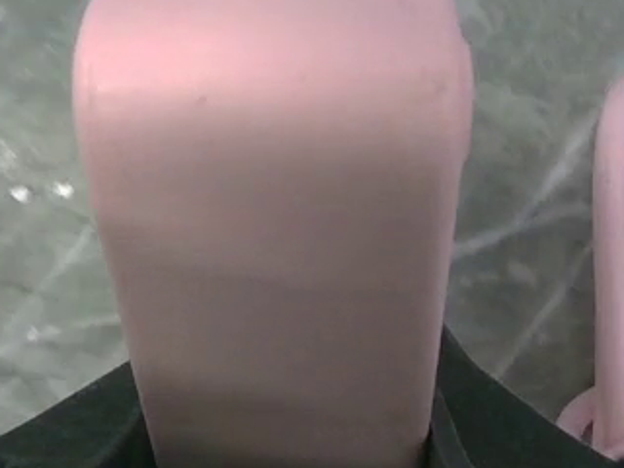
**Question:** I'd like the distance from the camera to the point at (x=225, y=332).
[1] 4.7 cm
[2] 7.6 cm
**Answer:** [2]

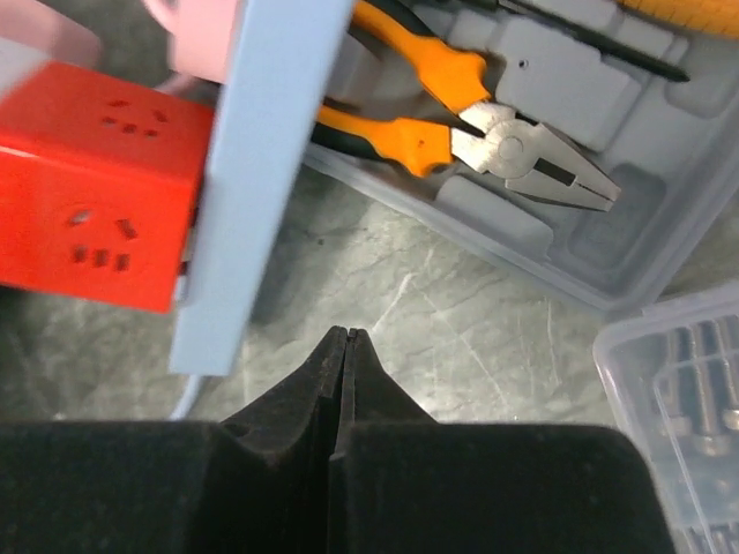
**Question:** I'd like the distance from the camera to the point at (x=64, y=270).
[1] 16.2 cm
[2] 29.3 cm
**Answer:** [1]

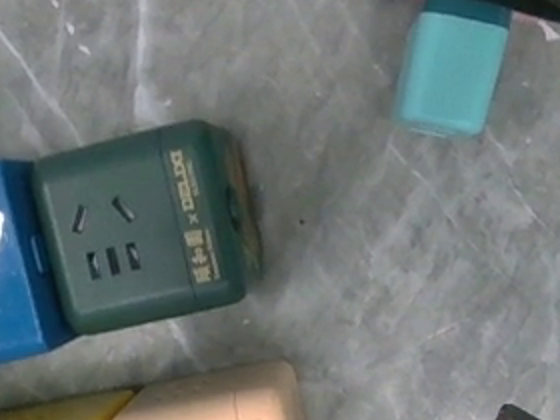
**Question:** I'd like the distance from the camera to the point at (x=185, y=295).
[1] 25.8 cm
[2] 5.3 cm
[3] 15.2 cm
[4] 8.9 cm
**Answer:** [1]

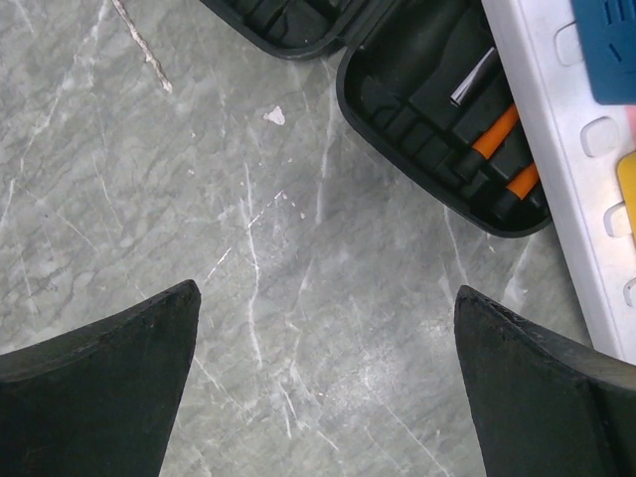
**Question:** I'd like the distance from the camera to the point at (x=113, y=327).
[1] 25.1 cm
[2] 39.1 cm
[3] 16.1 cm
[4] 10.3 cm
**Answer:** [4]

